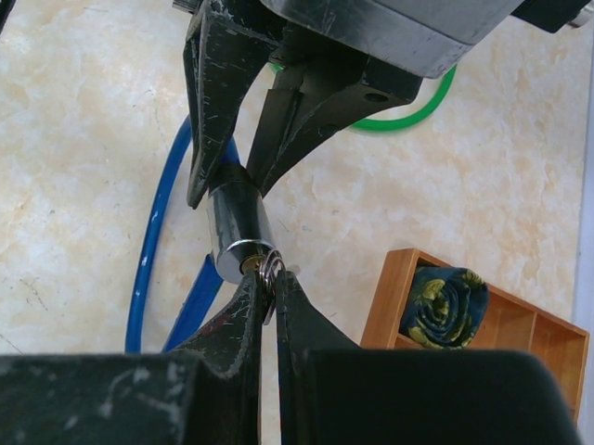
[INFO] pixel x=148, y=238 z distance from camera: 35.0 centimeters
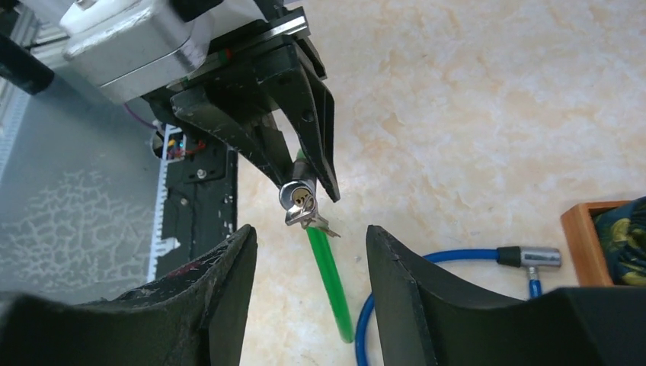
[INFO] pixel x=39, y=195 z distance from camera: 57.4 centimeters
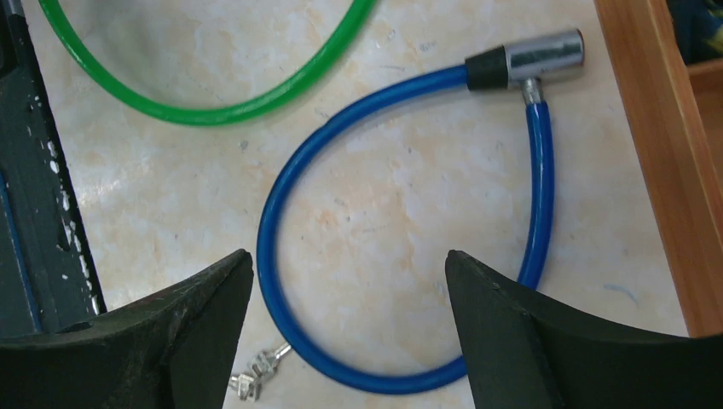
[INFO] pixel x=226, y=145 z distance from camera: 27.4 centimeters
